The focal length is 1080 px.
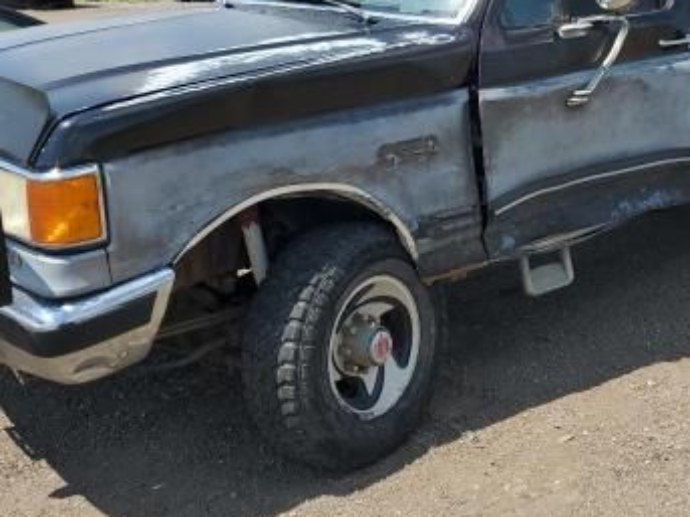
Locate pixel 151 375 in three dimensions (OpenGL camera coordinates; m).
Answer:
(-0.83, -0.50, -4.79)

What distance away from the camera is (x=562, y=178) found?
4329 millimetres

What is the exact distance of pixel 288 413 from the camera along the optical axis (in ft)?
12.0

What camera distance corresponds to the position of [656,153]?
466 cm

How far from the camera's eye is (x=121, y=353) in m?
3.39

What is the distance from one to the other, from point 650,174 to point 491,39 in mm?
1134

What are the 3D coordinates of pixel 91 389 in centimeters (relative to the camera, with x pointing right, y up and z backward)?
(-106, -54, -470)

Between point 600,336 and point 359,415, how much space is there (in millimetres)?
1609

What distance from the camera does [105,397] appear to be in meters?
4.62

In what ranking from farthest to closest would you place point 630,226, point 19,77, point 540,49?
point 630,226
point 540,49
point 19,77

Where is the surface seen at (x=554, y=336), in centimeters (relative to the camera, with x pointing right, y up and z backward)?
(97, -36, -501)

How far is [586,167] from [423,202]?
34.4 inches

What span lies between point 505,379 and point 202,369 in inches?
52.2

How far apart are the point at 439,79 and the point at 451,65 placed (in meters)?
0.08

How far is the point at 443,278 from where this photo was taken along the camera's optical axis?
13.7 feet

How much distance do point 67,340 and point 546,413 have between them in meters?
1.95

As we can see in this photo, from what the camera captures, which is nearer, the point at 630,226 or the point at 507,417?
the point at 507,417

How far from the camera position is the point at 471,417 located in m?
4.28

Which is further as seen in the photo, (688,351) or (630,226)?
(630,226)

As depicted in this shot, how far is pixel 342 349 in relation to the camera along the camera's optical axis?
3.88 m

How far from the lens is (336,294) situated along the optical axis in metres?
3.68

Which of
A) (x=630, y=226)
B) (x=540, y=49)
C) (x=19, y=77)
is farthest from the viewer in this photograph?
(x=630, y=226)

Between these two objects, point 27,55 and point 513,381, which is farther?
point 513,381
